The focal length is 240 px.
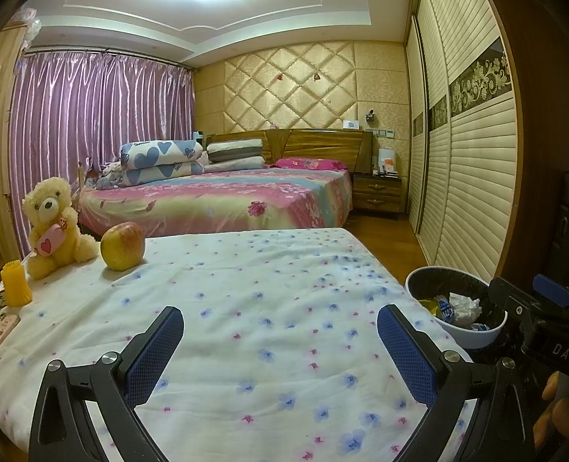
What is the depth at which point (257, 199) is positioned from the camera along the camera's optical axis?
823 mm

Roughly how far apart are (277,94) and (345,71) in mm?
908

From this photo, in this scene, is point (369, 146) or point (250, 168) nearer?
point (250, 168)

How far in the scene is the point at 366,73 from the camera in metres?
2.189

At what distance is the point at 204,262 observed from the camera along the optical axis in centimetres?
38.7

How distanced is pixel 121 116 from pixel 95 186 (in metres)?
1.083

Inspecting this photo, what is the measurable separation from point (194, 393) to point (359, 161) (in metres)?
2.581

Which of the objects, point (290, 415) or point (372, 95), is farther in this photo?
point (372, 95)

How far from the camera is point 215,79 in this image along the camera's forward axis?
2.833m

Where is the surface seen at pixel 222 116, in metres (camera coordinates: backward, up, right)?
(-2.997, 1.634, -0.874)

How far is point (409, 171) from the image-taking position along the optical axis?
2391 mm

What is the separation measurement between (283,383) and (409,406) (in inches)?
4.38

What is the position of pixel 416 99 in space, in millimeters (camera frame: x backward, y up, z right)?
(-1855, 1350, 1341)

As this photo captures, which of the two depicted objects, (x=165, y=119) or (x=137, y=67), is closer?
(x=137, y=67)

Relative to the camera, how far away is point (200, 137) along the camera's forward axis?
312.9 centimetres

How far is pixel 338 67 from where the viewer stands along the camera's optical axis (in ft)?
7.466

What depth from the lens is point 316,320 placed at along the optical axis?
0.816ft

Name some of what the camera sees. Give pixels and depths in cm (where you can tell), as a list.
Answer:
- bed (220, 204): 84.9 cm
- teddy bear (50, 232)
- yellow ridged cup (16, 284)
- desk (278, 322): 24.8 cm
- apple (122, 246): 33.0 cm
